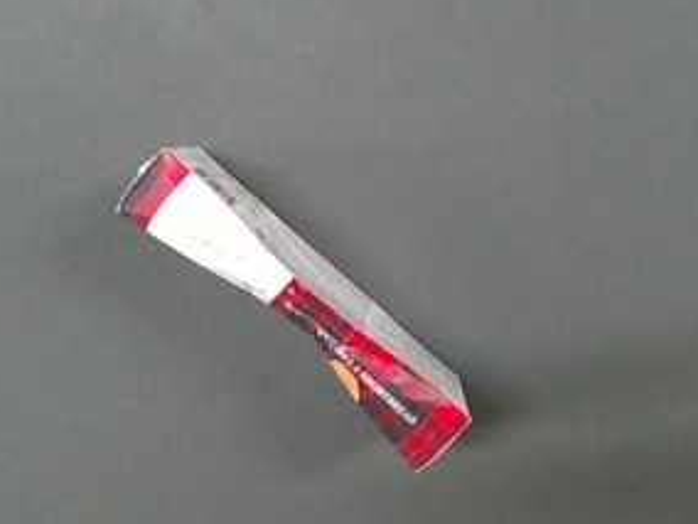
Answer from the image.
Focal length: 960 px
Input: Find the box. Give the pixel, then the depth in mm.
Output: [296, 306], 483 millimetres
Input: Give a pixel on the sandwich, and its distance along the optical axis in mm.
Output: No sandwich visible.
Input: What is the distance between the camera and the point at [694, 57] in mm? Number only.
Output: 559
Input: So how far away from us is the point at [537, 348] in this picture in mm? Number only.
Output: 589
